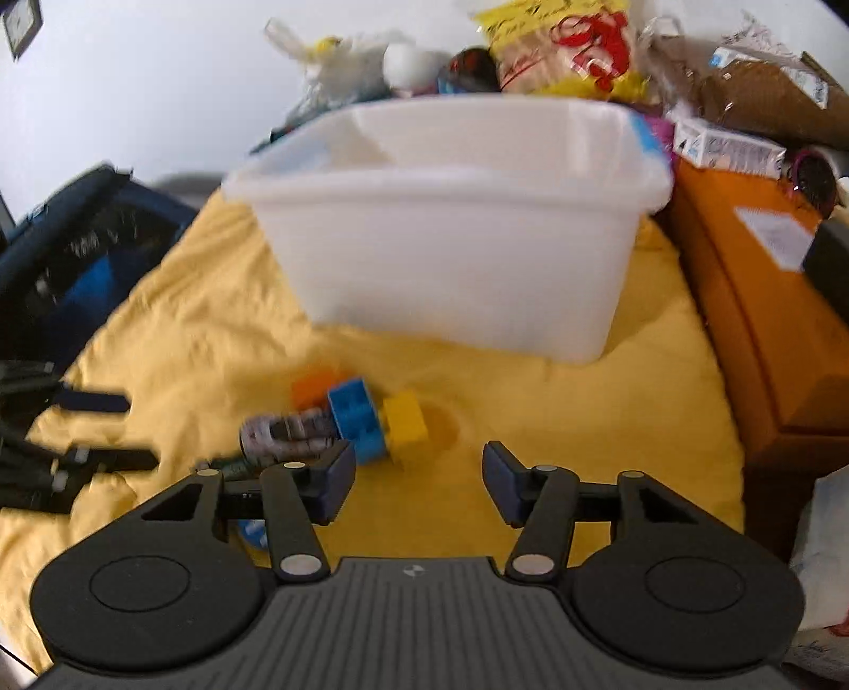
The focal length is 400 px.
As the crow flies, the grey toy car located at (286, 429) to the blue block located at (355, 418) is 1.6 in.
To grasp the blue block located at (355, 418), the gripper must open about 1.0 in.
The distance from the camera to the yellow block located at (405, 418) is 8.3 in.
